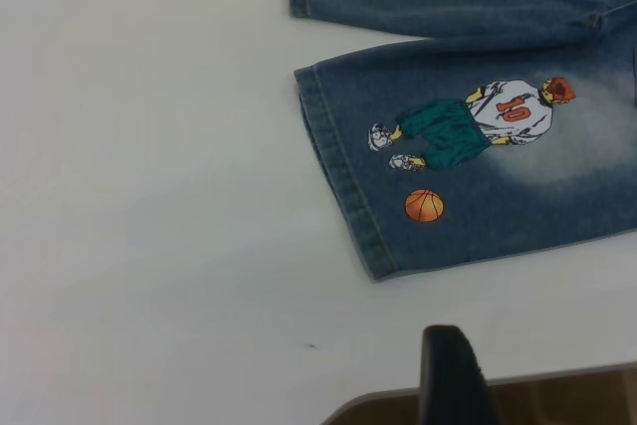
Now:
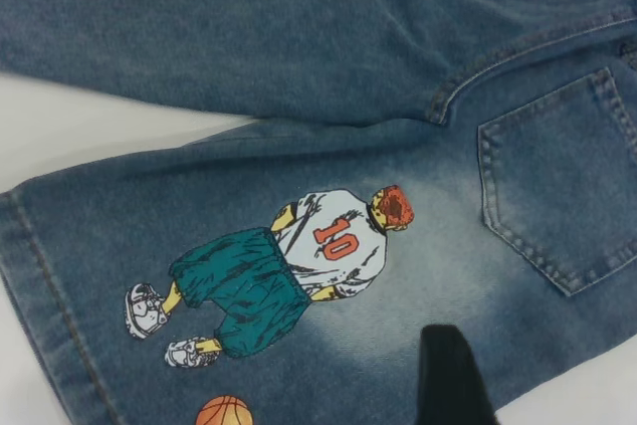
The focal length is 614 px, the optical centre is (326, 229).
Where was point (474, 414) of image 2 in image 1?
on the gripper
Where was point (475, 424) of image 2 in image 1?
on the gripper
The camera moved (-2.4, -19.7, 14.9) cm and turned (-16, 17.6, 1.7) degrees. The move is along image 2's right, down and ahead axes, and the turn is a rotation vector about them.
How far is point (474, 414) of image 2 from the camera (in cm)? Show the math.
Match in image 1: it moves with the camera, so can't triangulate
Depth ≈ 9.3 cm
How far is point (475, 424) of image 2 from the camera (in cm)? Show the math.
Match in image 1: it moves with the camera, so can't triangulate
Depth ≈ 9.0 cm
